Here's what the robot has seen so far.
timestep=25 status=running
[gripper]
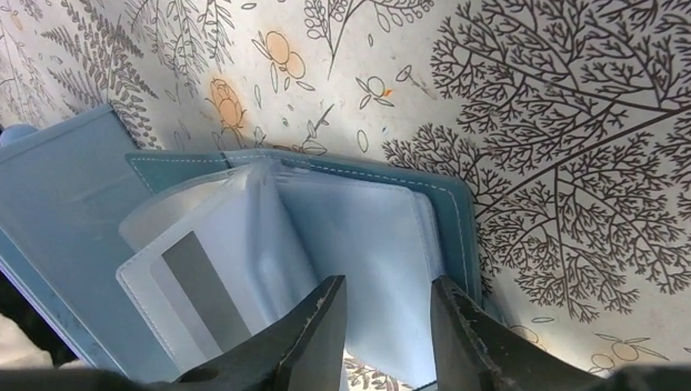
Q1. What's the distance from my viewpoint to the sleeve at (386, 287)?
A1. 159 mm

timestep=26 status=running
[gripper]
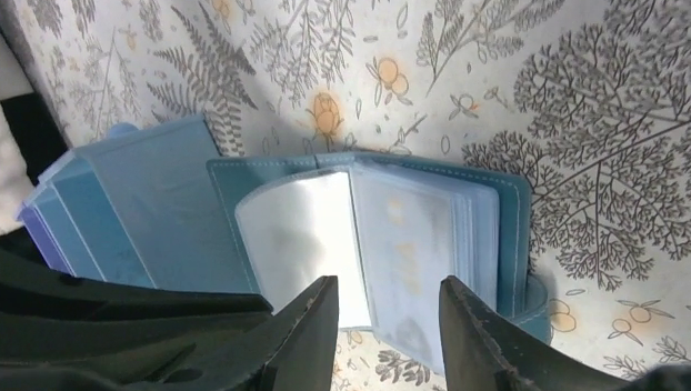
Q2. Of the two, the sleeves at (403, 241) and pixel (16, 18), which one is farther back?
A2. Pixel (16, 18)

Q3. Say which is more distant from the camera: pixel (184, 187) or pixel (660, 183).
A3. Pixel (184, 187)

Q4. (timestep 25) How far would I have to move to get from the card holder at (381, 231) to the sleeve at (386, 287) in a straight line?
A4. 24 mm

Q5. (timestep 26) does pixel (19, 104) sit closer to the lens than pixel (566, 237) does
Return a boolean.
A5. False

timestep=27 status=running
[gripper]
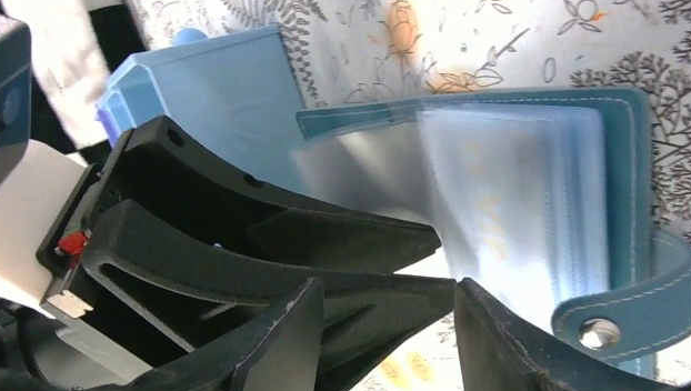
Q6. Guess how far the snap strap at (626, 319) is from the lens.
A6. 119 mm

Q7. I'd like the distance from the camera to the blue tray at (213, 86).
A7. 244 mm

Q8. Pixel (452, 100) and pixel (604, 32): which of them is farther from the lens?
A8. Pixel (452, 100)

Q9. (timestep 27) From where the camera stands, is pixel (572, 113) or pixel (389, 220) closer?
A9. Pixel (572, 113)

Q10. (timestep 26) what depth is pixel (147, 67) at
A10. 326 mm

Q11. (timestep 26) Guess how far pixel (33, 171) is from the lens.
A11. 460 mm

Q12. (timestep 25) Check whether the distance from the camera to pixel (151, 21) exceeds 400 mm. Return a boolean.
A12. False

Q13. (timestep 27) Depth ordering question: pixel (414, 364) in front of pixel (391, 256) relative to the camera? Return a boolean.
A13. False

